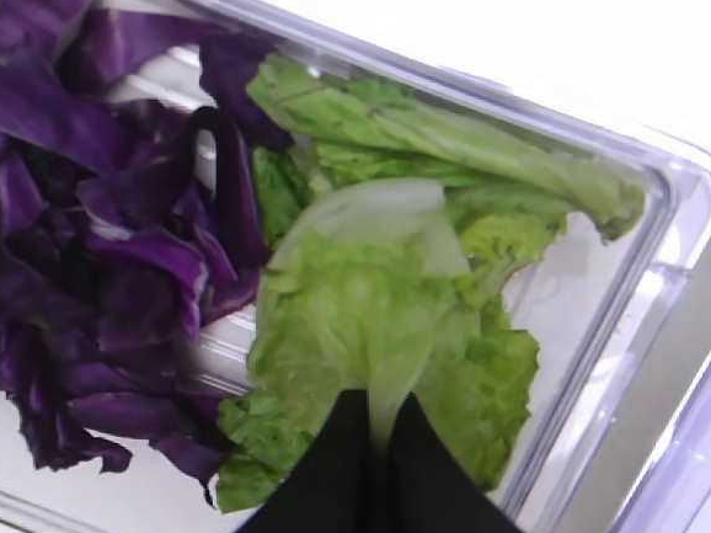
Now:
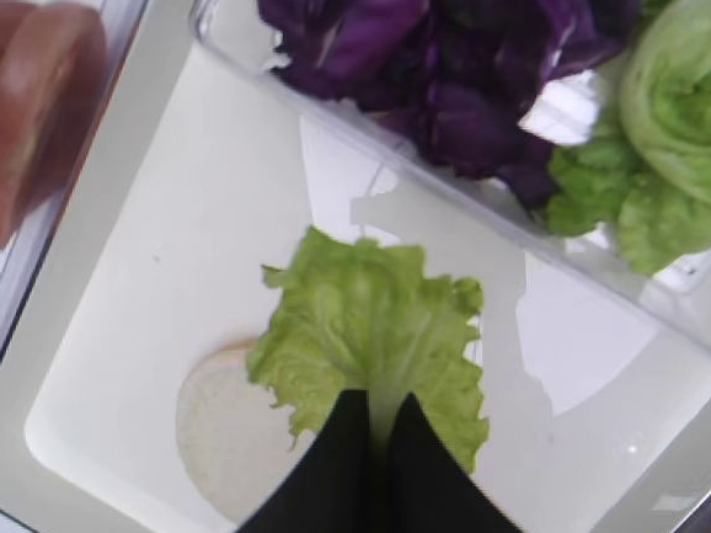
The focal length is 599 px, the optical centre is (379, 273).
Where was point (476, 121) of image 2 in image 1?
[117, 399]
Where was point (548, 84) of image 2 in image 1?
[213, 324]
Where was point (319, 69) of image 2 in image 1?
out of view
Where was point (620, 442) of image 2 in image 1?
out of view
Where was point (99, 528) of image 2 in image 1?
out of view
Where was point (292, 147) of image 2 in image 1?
out of view
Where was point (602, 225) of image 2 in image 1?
hidden
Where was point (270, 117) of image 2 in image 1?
out of view
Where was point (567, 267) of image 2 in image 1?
hidden
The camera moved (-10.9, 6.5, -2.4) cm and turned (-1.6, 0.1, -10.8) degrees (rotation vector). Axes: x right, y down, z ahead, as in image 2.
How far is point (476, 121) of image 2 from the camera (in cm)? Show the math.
Same point in image 1: (117, 399)
Lens distortion: small
Without the rotation = (117, 399) rotated by (1.6, -0.1, 10.8) degrees = (100, 331)
Disparity in x = 100 - 476 = -376 px
Pixels from centre = 100 - 379 = -279 px
Depth = (focal length × move right - pixels from centre × move ahead) / disparity = (599 × (-10.9) - (-279) × (-2.4)) / (-376) = (-6529.1 - 669.6) / (-376) = -7198.7 / (-376) = 19.1 cm
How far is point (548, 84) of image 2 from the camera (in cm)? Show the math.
Same point in image 1: (213, 324)
Lens distortion: small
Without the rotation = (213, 324) rotated by (1.6, -0.1, 10.8) degrees = (207, 275)
Disparity in x = 207 - 548 = -341 px
Pixels from centre = 207 - 379 = -172 px
Depth = (focal length × move right - pixels from centre × move ahead) / disparity = (599 × (-10.9) - (-172) × (-2.4)) / (-341) = (-6529.1 - 412.8) / (-341) = -6941.9 / (-341) = 20.4 cm
